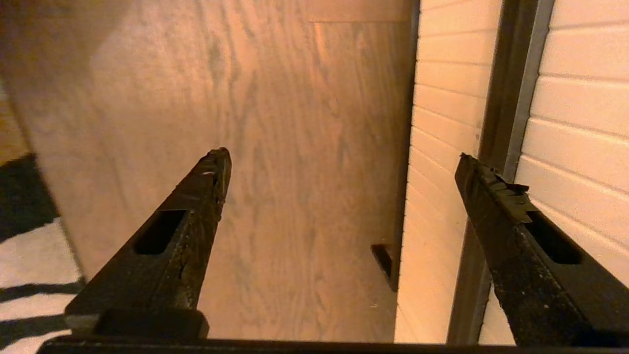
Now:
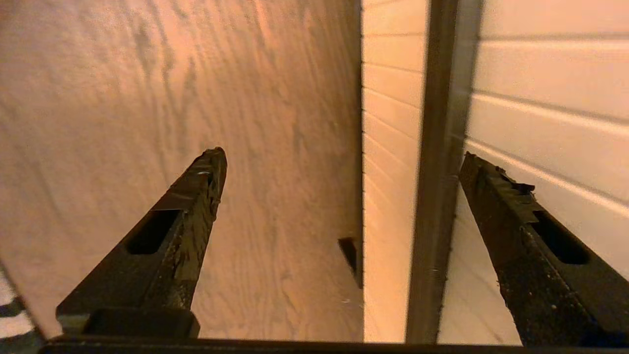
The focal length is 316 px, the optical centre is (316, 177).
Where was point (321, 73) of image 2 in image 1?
[368, 90]
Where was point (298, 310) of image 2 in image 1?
[327, 311]
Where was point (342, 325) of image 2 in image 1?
[368, 329]
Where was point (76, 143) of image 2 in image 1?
[148, 142]
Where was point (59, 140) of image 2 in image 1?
[134, 139]
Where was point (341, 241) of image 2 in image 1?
[374, 246]
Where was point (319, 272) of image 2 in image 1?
[351, 276]
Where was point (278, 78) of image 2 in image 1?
[329, 92]
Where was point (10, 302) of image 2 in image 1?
[75, 281]
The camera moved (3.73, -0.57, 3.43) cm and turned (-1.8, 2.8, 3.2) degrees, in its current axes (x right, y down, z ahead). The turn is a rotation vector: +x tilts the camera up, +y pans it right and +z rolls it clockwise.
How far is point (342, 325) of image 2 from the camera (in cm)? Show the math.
Same point in image 1: (368, 329)
Lens distortion: small
Without the rotation = (368, 329) rotated by (1.8, -2.8, -3.2) degrees = (360, 313)
Parallax in x = 360 - 342 = 18 px
Pixels from centre = 360 - 316 = 44 px
Depth = (focal length * move right - pixels from centre * move ahead) / parallax = (316 * 3.73 - 44 * 3.43) / 18 = (1178.68 - 150.92) / 18 = 1027.76 / 18 = 57.1 cm
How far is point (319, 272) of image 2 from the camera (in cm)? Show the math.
Same point in image 1: (351, 276)
Lens distortion: small
Without the rotation = (351, 276) rotated by (1.8, -2.8, -3.2) degrees = (340, 263)
Parallax in x = 340 - 319 = 21 px
Pixels from centre = 340 - 316 = 24 px
Depth = (focal length * move right - pixels from centre * move ahead) / parallax = (316 * 3.73 - 24 * 3.43) / 21 = (1178.68 - 82.32) / 21 = 1096.36 / 21 = 52.2 cm
